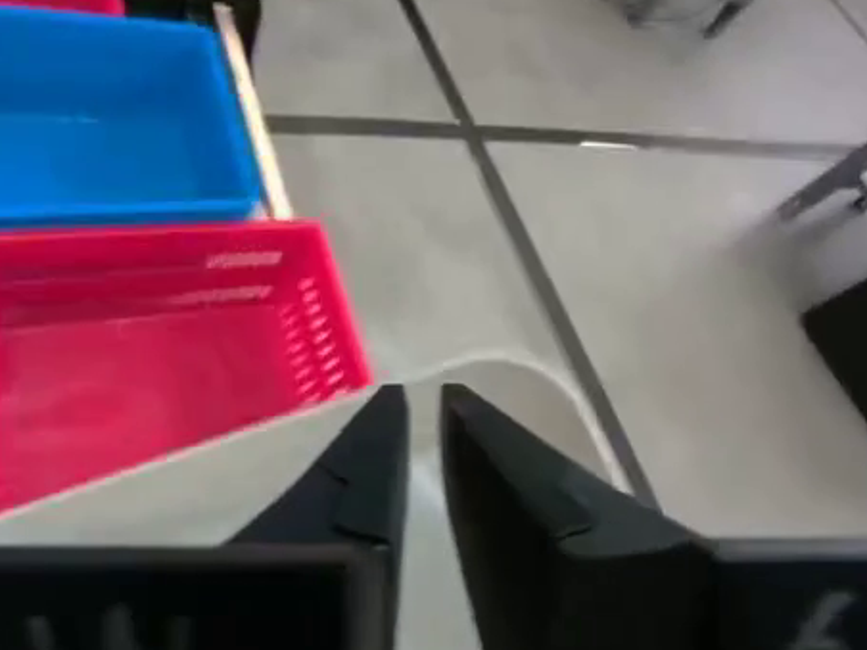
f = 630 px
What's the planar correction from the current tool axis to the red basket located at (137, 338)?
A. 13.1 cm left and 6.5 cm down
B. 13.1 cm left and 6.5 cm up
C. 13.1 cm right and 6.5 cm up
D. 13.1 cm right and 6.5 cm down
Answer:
A.
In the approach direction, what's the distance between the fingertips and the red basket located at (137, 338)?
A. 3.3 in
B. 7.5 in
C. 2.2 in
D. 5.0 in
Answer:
B.
